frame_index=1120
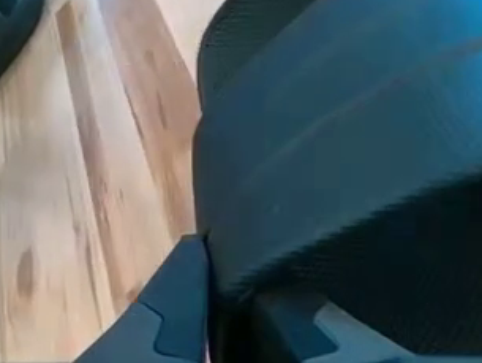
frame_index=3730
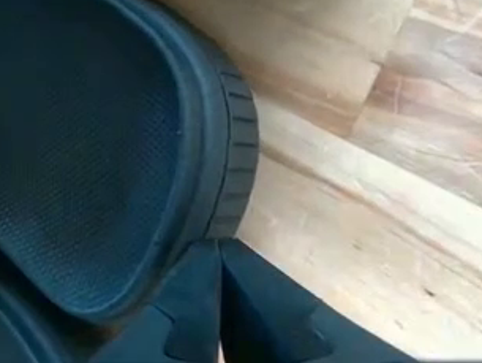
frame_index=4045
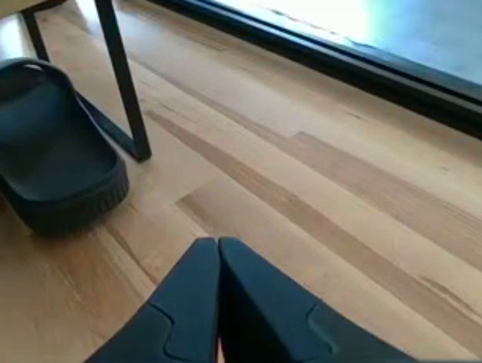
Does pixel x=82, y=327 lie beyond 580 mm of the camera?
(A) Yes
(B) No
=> B
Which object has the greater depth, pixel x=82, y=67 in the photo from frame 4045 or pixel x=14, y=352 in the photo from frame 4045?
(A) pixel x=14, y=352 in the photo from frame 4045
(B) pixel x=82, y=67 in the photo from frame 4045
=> B
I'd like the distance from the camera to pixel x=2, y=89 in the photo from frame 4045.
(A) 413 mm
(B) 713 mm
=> A
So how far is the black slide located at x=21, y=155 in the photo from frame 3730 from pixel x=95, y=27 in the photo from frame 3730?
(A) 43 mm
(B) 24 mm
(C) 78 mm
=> A
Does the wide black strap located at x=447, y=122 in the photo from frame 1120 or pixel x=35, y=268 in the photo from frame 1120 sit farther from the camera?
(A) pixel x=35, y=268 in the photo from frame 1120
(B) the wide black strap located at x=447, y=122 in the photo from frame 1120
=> A
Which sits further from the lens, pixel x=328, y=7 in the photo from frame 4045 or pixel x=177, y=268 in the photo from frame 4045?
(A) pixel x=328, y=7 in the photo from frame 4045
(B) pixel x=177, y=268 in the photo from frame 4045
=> A
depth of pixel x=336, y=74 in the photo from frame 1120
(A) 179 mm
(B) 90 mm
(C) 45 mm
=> B
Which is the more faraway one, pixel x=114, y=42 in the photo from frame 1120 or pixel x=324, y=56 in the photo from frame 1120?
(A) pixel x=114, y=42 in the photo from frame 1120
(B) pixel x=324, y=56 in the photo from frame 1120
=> A
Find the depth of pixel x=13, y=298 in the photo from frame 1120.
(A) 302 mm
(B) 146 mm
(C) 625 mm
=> A
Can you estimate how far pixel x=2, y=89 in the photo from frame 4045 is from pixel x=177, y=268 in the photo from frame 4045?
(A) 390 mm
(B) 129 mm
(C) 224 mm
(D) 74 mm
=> A
